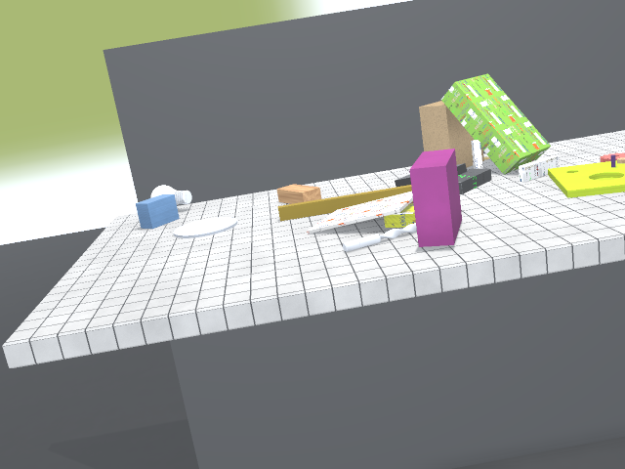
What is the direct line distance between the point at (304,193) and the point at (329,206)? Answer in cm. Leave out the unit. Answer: 9
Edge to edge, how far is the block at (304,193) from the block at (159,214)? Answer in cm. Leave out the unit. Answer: 18
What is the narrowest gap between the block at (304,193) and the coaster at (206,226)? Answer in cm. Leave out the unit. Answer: 11
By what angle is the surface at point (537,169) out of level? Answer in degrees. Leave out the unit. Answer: 89
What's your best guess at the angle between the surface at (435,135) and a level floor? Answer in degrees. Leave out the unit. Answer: 90
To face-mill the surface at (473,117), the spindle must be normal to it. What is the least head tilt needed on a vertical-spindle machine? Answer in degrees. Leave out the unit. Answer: 90
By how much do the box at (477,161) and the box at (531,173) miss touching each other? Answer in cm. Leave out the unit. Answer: 8
